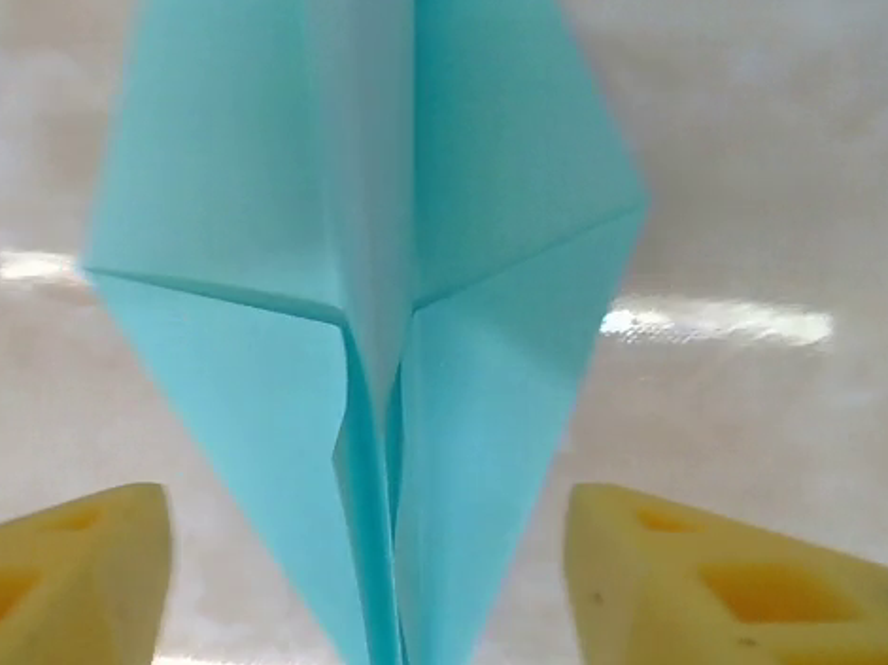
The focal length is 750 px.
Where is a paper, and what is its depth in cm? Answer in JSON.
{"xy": [371, 201], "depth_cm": 15.3}
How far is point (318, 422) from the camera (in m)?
0.155
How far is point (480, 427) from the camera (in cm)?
15.4
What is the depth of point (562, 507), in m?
0.157
